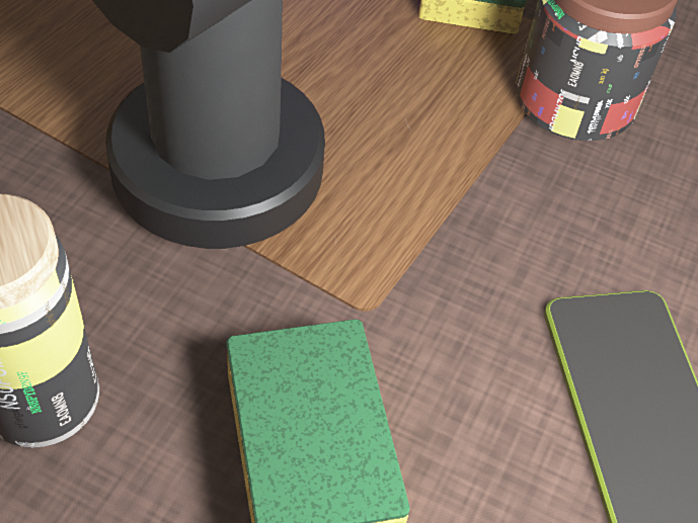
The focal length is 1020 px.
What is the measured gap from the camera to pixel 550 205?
656mm

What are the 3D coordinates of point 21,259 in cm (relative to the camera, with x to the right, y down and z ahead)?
(-13.9, -0.1, 43.0)

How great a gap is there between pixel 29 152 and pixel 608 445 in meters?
0.399

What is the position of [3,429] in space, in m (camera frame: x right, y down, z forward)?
(-0.175, 0.085, 0.513)

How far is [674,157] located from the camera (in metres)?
0.690

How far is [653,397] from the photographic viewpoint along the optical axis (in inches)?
22.27

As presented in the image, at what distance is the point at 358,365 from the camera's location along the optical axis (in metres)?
0.531

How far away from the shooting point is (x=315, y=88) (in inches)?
27.67

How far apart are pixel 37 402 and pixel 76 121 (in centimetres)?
24.2

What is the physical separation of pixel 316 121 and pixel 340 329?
15.4 cm

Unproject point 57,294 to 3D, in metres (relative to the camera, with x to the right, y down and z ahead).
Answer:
(-0.129, 0.015, 0.448)

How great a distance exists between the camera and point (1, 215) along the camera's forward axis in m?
0.443

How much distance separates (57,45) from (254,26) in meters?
0.248

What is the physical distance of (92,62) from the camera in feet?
2.308

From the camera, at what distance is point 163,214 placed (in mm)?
591

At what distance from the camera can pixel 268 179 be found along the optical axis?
60.3 cm

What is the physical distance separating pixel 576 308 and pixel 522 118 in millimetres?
162

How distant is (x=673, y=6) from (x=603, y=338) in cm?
20.7
